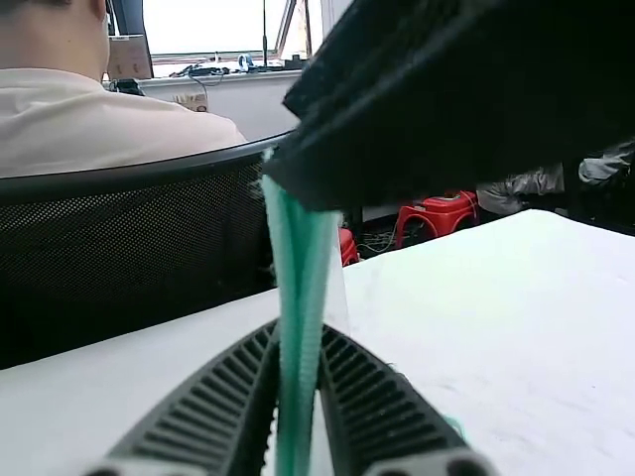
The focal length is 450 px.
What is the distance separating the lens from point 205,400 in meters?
0.095

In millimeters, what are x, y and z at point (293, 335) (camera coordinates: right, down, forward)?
(-3, 26, 111)

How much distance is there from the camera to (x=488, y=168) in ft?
0.161

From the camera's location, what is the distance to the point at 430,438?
82 mm

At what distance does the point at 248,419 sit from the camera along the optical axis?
0.305 ft

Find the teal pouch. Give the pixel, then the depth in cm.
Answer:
(299, 258), 10.8 cm

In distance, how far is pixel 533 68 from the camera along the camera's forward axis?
0.038 meters

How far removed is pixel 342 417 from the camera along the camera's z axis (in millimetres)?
90

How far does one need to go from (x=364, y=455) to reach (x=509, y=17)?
0.072 metres

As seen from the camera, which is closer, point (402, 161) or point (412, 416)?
point (402, 161)

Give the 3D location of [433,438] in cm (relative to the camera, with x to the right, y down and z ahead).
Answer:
(2.3, 3.8, 8.2)

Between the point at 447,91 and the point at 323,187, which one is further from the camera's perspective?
the point at 323,187

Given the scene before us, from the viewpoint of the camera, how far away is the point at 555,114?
4.1 cm

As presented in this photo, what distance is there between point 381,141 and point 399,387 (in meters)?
0.065

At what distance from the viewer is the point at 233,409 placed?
9.3 cm

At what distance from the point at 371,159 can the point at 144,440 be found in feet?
0.211

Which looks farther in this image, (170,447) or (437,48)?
(170,447)
